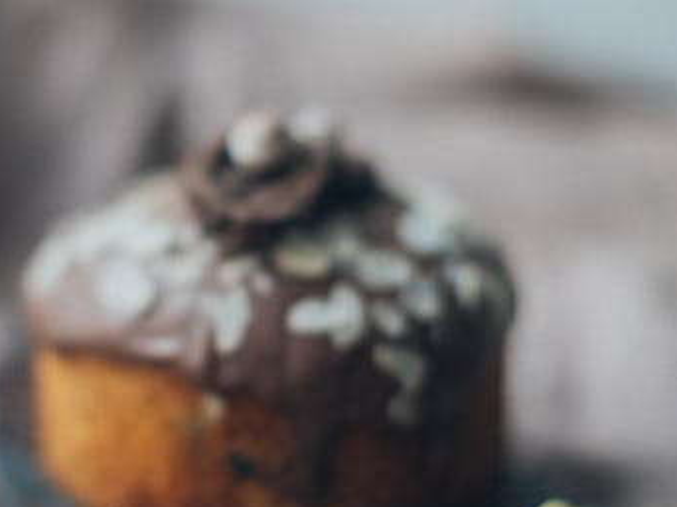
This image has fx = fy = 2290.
the cake top decoration at column 271, row 178 longest visible dimension - 5.2 centimeters
the easter cake at column 269, row 346 distance from lens - 62.3 centimeters
depth to the cake top decoration at column 271, row 178 - 65.0 centimeters
d(the cake top decoration at column 271, row 178, the easter cake at column 269, row 346) - 5.4 centimeters
